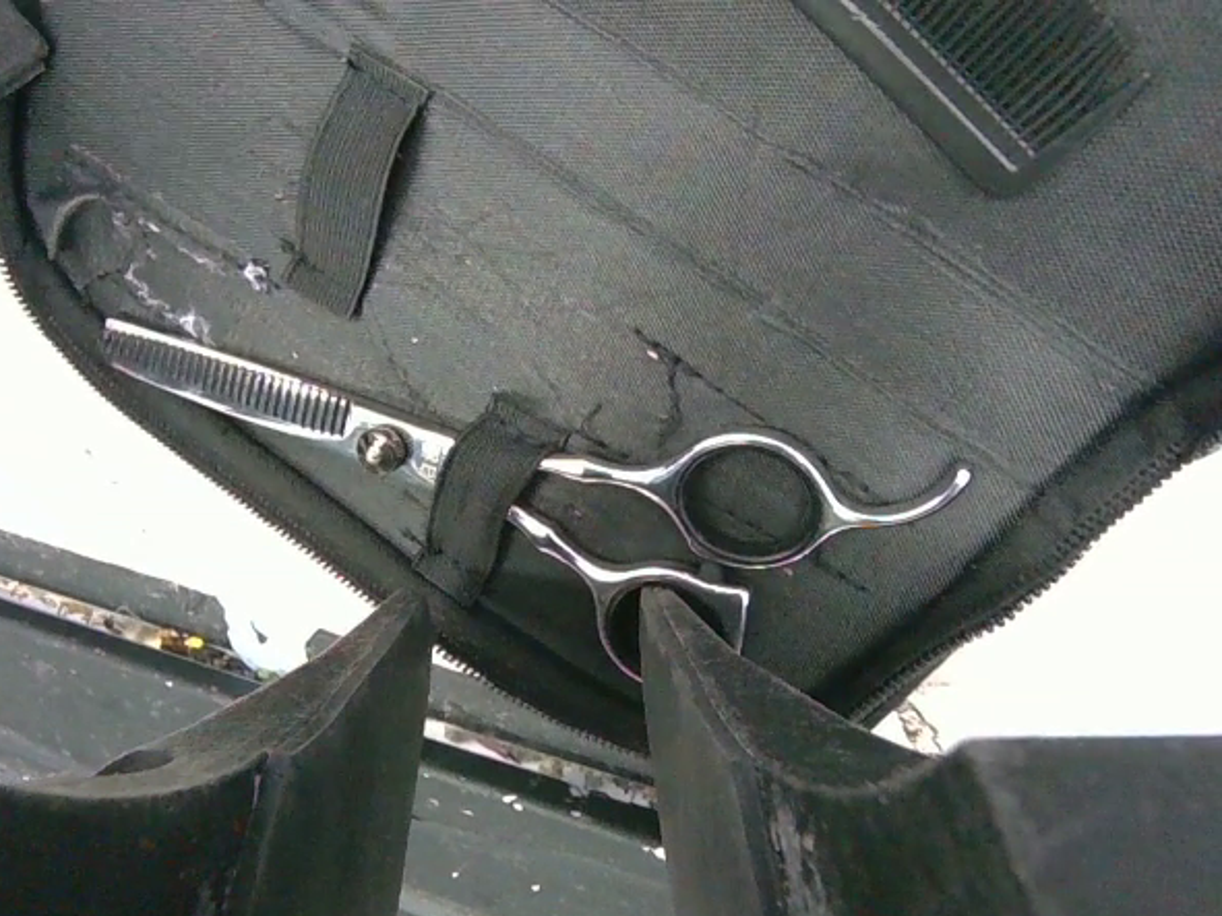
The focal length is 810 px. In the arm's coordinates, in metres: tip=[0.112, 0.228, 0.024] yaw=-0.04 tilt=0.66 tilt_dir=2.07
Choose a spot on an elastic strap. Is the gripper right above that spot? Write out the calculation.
Elastic strap: pixel (474, 497)
Where the gripper would land: (553, 587)
Gap right in the picture ≈ -0.014 m
Gap up in the picture ≈ 0.017 m
Picture right, in the arm's axes = (cos(yaw), sin(yaw)) = (cos(-0.04), sin(-0.04)) = (0.999, -0.040)
Picture up, in the arm's axes = (-sin(yaw), cos(yaw)) = (0.040, 0.999)
Move = gap right × picture right + gap up × picture up = -0.014 × (0.999, -0.040) + 0.017 × (0.040, 0.999) = (-0.013, 0.018) m
Target = tip + move = (0.112, 0.228) + (-0.013, 0.018) = (0.099, 0.246) m
Distance to move = √((-0.013)² + 0.018²) = 0.022 m
Lined up (within 0.02 m)? 0.022 ≥ 0.02, so no
